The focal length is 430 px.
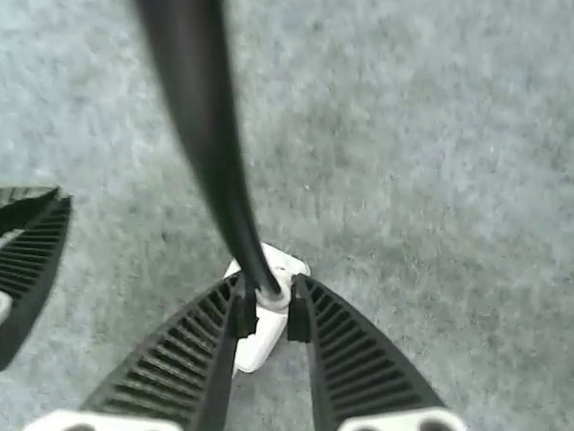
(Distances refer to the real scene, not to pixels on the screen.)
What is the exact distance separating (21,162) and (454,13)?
0.225 meters

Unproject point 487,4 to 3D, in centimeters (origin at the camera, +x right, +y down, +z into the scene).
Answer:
(9.2, -9.7, 19.8)

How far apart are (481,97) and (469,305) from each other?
9.2 cm

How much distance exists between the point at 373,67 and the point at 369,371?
6.03 inches

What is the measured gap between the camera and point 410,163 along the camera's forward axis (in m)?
0.192

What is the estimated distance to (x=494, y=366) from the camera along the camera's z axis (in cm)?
17.4

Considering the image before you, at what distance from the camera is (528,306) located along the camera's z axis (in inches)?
6.86

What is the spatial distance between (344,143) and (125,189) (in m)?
0.108

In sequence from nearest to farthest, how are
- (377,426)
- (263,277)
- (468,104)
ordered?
(377,426), (263,277), (468,104)

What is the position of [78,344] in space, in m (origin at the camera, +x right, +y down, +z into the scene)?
(-0.097, 0.060, 0.207)

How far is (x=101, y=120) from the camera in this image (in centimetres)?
22.3

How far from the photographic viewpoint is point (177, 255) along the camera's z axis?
0.672 ft

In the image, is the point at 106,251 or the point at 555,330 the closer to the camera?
the point at 555,330

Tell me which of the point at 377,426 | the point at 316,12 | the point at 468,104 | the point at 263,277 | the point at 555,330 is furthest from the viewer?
the point at 316,12

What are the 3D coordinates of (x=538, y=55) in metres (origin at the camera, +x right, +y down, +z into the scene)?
(0.112, -0.071, 0.190)

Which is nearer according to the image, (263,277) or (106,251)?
(263,277)

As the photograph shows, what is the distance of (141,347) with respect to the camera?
93mm

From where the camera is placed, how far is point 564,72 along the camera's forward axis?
0.186 meters

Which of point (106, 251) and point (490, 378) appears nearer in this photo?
point (490, 378)

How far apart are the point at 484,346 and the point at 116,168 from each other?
18.6 centimetres

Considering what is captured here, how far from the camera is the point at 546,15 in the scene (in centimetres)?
19.2

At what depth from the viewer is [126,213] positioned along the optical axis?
21.3cm

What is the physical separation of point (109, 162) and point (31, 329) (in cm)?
10.2
